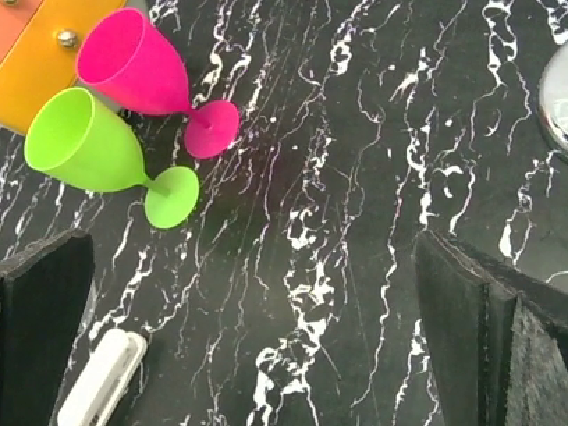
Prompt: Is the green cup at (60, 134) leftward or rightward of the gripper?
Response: left

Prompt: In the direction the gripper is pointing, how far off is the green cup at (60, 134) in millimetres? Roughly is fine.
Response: about 281mm

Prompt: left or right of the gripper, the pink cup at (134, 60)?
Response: left

